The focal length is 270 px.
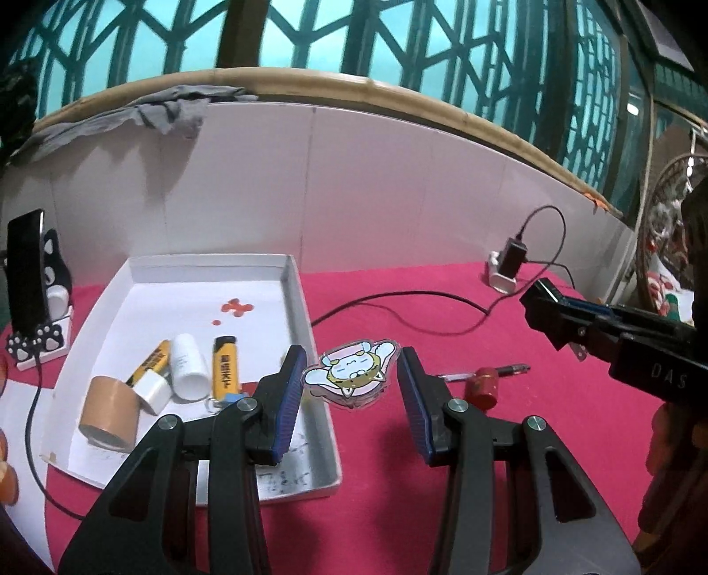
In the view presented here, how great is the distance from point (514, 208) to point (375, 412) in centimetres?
54.3

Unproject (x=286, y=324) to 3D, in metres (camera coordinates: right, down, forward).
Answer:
(-0.074, 0.041, 0.314)

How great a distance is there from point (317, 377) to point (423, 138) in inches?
15.50

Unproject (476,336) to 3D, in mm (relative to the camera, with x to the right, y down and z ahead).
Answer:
(177, 66, 351)

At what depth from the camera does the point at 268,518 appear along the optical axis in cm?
14.0

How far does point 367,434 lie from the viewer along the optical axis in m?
0.219

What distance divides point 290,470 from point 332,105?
0.434 metres

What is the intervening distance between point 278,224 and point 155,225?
0.177 m

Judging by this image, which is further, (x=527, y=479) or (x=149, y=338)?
(x=149, y=338)

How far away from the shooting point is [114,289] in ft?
0.843

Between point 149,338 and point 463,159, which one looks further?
point 463,159

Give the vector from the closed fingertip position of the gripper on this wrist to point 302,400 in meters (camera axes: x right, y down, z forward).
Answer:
(-0.043, 0.065, 0.100)

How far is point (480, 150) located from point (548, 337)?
16.64 inches

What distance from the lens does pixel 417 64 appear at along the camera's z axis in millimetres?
487

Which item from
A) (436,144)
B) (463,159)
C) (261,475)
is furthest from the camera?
(463,159)

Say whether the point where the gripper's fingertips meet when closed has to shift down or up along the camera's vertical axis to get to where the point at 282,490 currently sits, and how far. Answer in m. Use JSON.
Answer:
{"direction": "down", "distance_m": 0.114}

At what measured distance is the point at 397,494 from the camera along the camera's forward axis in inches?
6.75

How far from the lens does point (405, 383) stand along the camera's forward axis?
10.1 centimetres

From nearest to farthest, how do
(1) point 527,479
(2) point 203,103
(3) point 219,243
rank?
1. (1) point 527,479
2. (2) point 203,103
3. (3) point 219,243

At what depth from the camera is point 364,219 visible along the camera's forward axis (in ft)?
1.344

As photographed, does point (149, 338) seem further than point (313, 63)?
No

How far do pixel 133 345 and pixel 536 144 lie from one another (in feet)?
3.560

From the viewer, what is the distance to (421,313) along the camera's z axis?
14.99 inches

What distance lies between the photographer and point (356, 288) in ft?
1.345

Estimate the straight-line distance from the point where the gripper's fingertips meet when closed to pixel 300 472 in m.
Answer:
0.121

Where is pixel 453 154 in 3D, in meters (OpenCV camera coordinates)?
(0.174, -0.229, 0.397)

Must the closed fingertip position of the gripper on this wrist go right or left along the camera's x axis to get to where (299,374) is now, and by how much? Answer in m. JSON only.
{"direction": "left", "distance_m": 0.020}
